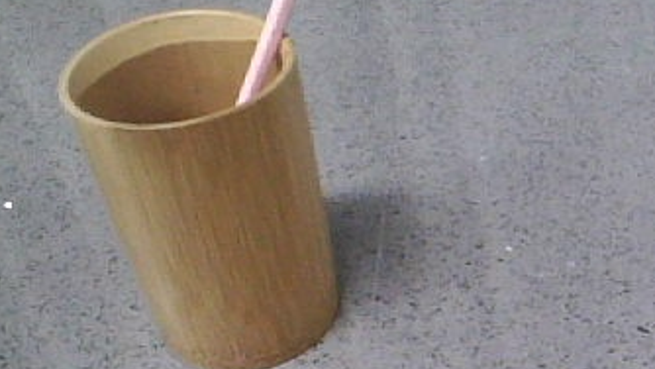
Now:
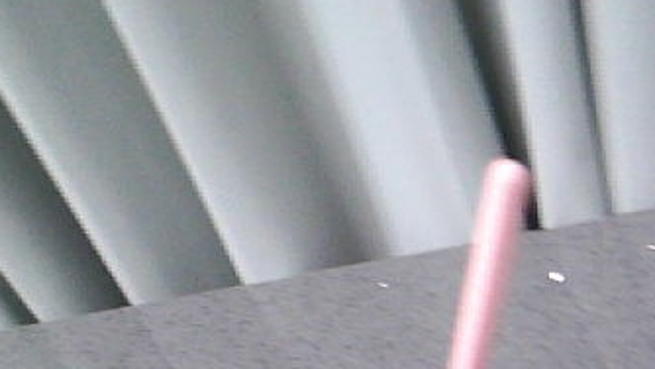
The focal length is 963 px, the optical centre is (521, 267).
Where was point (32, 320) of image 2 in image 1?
out of view
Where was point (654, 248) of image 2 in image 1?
out of view
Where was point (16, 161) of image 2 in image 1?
out of view
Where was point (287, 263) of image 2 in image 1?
out of view
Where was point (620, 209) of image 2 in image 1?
out of view
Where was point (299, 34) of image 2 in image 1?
out of view
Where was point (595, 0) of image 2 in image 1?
out of view
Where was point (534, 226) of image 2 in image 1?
out of view
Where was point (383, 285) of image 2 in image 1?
out of view
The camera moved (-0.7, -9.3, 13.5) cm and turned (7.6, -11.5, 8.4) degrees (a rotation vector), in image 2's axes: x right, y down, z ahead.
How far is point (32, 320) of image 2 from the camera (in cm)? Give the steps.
In image 1: out of view, so can't triangulate
Depth ≈ 65.4 cm
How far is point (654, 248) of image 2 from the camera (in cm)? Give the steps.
In image 1: out of view, so can't triangulate
Depth ≈ 54.3 cm
